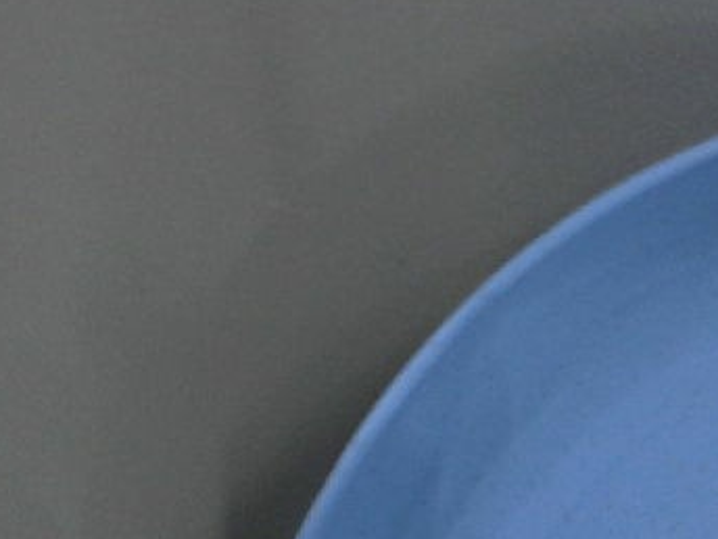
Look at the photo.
the spot at pixel (x=259, y=341) camera depth:
16 cm.
the spot at pixel (x=608, y=159) observed depth:
17 cm.
the spot at pixel (x=491, y=372) z-depth:
15 cm.
the spot at pixel (x=5, y=473) depth (from camera):
16 cm.
distance between the spot at pixel (x=608, y=159) and the spot at pixel (x=491, y=372):
5 cm.
the spot at pixel (x=568, y=105) depth estimate:
17 cm.
depth reading for the spot at pixel (x=529, y=61):
17 cm.
depth at the spot at pixel (x=182, y=537):
16 cm.
